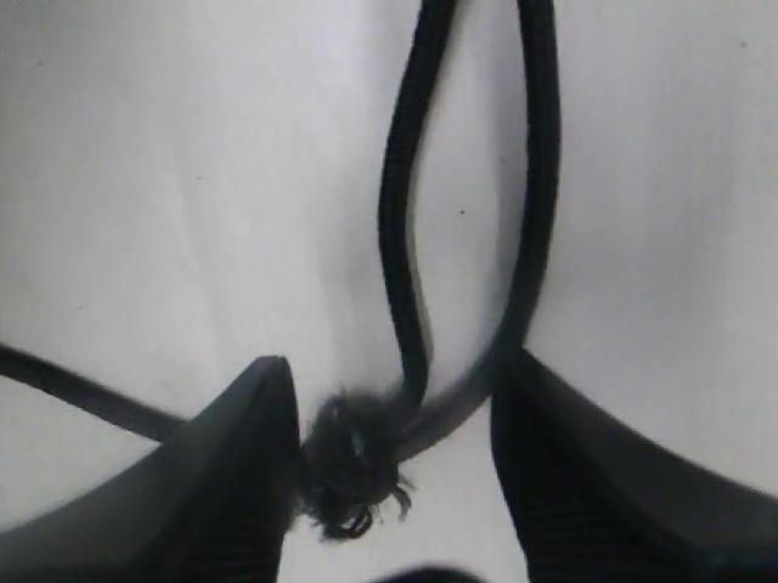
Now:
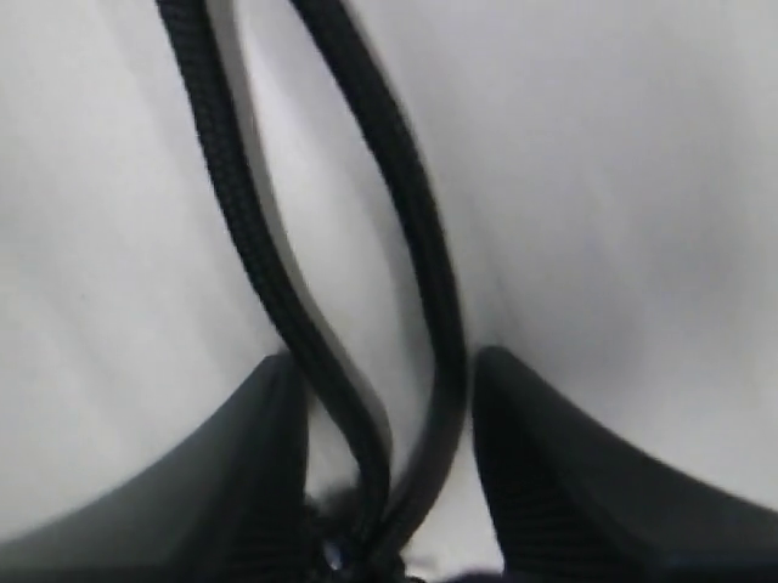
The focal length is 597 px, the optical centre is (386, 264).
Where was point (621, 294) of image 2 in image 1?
[609, 297]
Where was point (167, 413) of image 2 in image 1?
[237, 296]
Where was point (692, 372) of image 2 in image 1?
[644, 372]
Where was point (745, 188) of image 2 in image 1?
[718, 242]
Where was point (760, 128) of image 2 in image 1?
[740, 201]
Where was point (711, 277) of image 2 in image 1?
[677, 302]
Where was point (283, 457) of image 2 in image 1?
on the gripper
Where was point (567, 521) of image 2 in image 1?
on the gripper
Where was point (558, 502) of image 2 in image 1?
on the gripper
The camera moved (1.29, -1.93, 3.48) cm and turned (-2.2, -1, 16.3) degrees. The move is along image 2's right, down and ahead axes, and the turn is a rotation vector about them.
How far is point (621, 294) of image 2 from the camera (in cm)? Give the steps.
Match in image 1: (609, 297)
Lens distortion: small
With the camera's turn undone = (609, 297) rotated by (2.2, 1, -16.3) degrees = (618, 209)
Shift in y = 209 − 294 = -85 px
Pixels from centre = 209 − 264 = -55 px
Depth = (focal length × move down − pixels from centre × move ahead) ÷ shift = (597 × (-1.93) − (-55) × 3.48) ÷ (-85) = (-1152.21 − (-191.4)) ÷ (-85) = -960.81 ÷ (-85) = 11.3 cm
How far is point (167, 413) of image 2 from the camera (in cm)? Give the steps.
Match in image 1: (237, 296)
Lens distortion: small
With the camera's turn undone = (237, 296) rotated by (2.2, 1, -16.3) degrees = (260, 312)
Shift in y = 312 − 413 = -101 px
Pixels from centre = 312 − 264 = 48 px
Depth = (focal length × move down − pixels from centre × move ahead) ÷ shift = (597 × (-1.93) − 48 × 3.48) ÷ (-101) = (-1152.21 − 167.04) ÷ (-101) = -1319.25 ÷ (-101) = 13.1 cm
